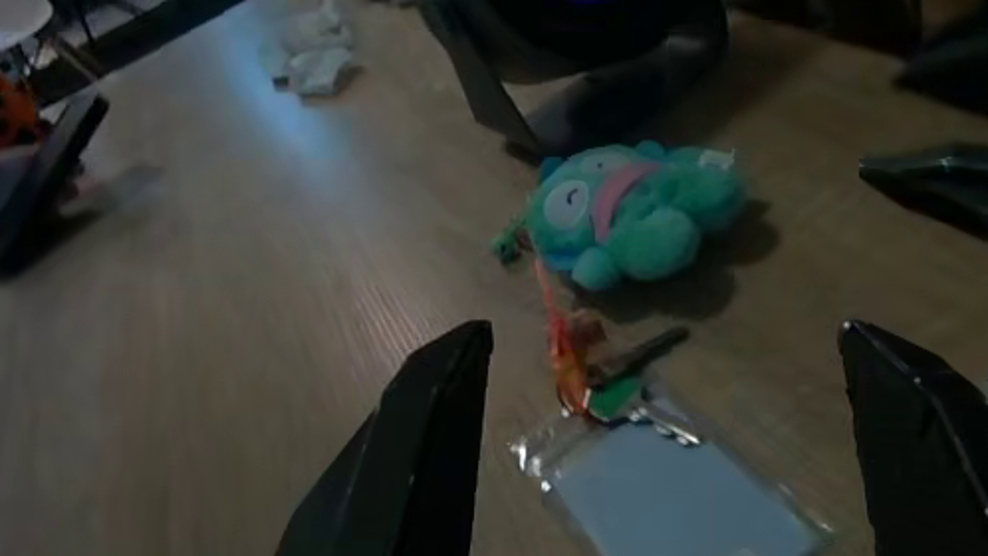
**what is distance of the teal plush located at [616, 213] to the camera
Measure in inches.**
Approximately 14.1 inches

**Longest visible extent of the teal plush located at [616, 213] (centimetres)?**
Approximately 10.2 centimetres

